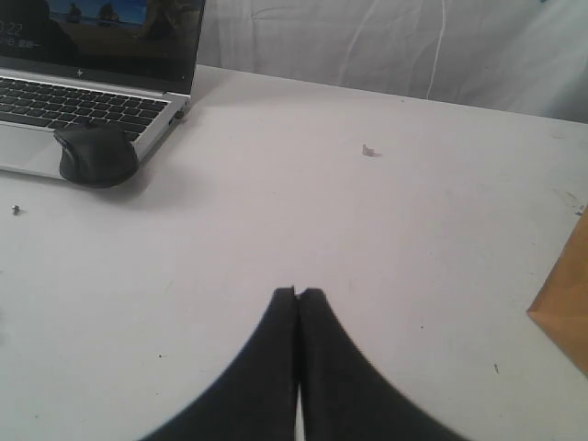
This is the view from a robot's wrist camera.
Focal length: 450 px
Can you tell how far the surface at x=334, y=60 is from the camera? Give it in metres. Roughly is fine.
0.76
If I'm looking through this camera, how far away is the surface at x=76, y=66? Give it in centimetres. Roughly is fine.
58
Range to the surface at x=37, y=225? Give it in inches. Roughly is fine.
15
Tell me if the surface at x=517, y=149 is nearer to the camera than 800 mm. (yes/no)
yes
